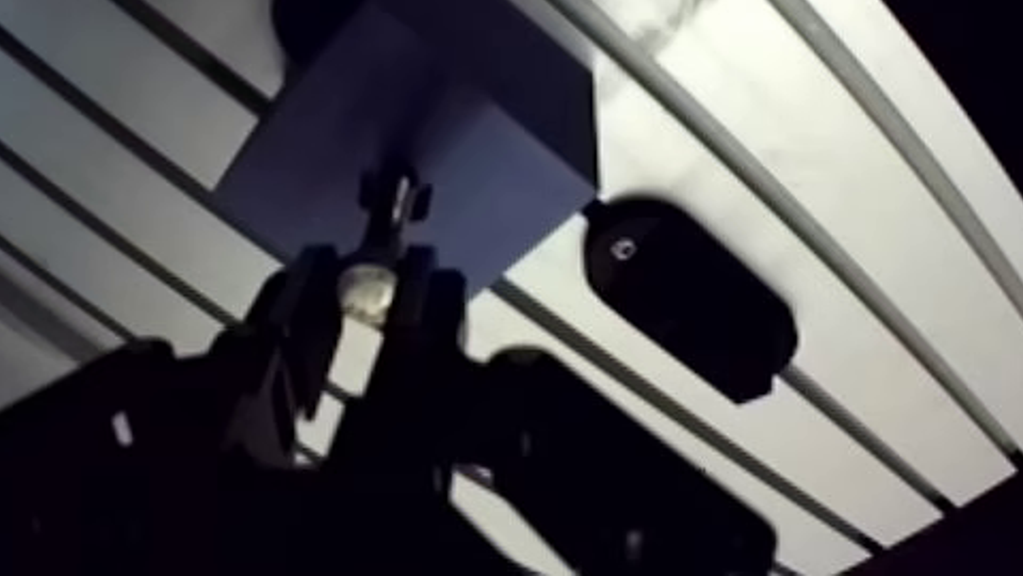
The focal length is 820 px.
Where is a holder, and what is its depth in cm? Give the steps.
Location: (691, 297)
Endpoints: (648, 337), (725, 243)
Apparent span = √((725 - 648)² + (337 - 243)²) = 122 px
Actual span ≈ 4.5 cm
Distance = focal length × actual span / apparent span = 820 × 4.5 / 122 = 30.2 cm
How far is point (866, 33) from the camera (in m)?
0.247
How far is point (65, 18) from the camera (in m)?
0.260
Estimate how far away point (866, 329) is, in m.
0.317
